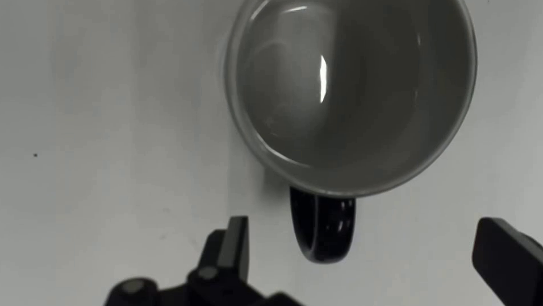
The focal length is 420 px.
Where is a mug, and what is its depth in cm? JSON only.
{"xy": [352, 53], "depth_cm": 22.4}
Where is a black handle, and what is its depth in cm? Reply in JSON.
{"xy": [324, 215], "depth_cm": 18.5}
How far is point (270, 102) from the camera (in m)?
0.231
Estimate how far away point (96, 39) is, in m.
0.215
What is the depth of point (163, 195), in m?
0.238
